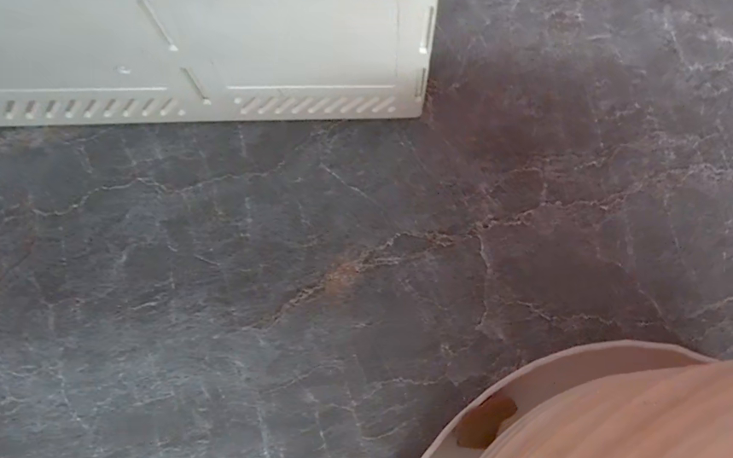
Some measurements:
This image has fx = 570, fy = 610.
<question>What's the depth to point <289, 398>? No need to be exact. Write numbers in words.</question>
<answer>twenty-four centimetres</answer>
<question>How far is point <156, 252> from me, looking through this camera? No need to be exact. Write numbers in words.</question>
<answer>twenty-six centimetres</answer>
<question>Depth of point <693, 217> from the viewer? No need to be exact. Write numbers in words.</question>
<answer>twenty-five centimetres</answer>
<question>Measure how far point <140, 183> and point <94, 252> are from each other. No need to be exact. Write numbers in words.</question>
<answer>three centimetres</answer>
